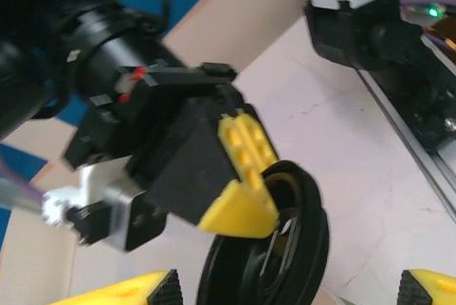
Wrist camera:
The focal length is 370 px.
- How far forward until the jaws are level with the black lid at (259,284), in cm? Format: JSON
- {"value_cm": 7.0}
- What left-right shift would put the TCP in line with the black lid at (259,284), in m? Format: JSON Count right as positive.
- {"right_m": -0.014}
